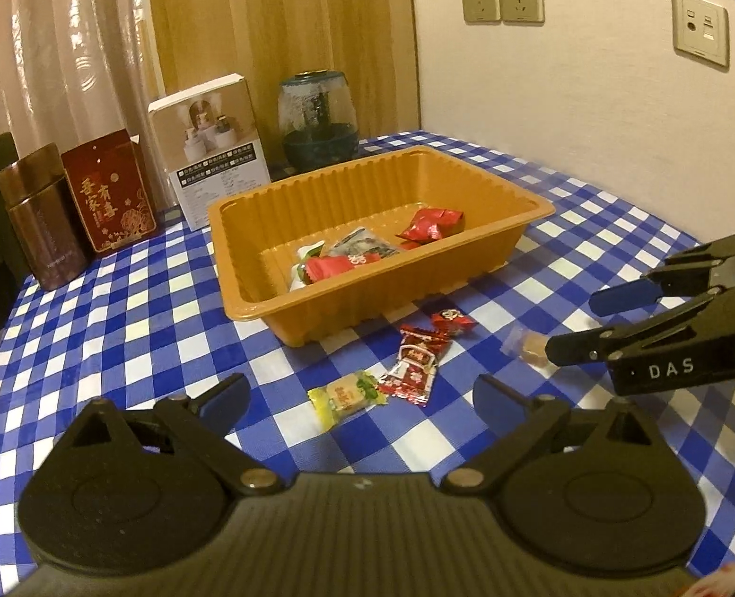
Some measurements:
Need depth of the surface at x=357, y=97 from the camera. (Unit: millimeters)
Its depth is about 605 mm.
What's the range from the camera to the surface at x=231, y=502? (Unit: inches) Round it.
Close to 2 in.
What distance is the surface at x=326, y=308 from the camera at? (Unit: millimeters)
I'd estimate 236 mm.
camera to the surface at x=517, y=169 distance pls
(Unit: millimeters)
I'd estimate 502 mm.
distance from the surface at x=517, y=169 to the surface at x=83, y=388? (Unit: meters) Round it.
Somewhere around 0.63 m.
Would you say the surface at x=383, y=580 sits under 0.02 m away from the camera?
no
